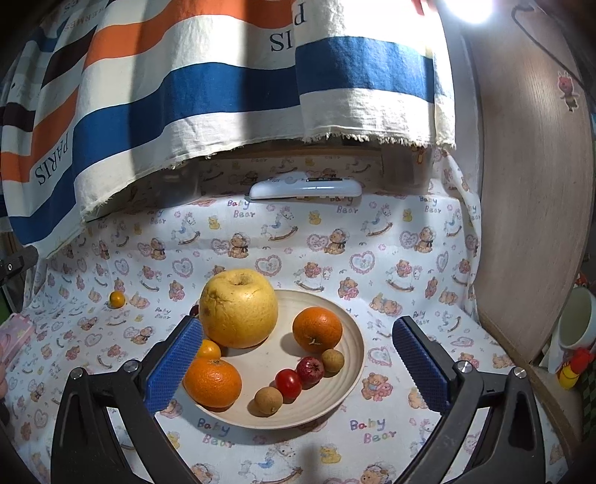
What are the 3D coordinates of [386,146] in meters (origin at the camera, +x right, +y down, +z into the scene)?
(0.131, -0.155, 0.293)

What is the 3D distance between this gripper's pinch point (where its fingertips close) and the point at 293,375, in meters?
0.084

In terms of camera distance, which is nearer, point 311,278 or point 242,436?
point 242,436

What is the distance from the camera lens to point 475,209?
25.9cm

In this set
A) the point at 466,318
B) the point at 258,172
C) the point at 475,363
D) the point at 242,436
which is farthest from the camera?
the point at 258,172

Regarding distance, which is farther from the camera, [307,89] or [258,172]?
[258,172]

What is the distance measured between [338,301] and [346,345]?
0.097 meters

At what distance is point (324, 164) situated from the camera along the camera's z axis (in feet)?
1.261

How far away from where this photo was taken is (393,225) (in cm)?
29.8

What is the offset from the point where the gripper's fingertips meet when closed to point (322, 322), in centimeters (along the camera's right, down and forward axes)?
(2.3, 3.2, 8.0)

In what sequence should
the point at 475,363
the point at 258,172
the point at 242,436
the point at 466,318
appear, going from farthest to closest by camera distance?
the point at 258,172 → the point at 466,318 → the point at 475,363 → the point at 242,436

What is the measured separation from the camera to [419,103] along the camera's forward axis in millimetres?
183

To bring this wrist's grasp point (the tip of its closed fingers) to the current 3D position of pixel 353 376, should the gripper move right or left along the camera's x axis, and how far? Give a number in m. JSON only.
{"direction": "right", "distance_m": 0.048}

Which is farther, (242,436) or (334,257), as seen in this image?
(334,257)

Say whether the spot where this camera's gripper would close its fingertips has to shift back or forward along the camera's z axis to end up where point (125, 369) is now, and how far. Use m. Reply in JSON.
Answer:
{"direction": "back", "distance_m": 0.074}

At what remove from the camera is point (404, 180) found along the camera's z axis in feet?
0.968

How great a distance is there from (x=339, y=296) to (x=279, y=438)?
217mm

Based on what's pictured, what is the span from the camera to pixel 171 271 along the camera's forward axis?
315 mm

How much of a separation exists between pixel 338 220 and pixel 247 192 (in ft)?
0.483

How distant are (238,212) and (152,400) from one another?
255mm

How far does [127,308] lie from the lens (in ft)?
0.970

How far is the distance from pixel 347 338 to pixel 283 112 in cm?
30.6

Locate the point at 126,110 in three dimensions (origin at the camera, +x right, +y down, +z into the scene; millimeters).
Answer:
(-217, -179, 186)

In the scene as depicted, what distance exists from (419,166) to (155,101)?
0.358m

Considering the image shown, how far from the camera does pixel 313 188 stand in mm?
268

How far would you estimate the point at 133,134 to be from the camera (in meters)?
0.207

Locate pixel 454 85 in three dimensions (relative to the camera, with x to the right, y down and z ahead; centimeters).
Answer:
(25.8, -27.4, 23.3)
